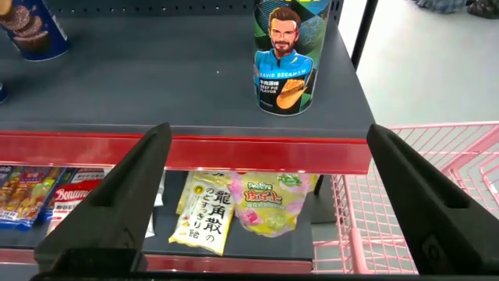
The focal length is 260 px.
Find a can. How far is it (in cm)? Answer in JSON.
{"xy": [290, 19], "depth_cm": 20.2}
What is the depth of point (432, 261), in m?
0.080
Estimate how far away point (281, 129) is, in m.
0.264
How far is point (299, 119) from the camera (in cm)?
27.1
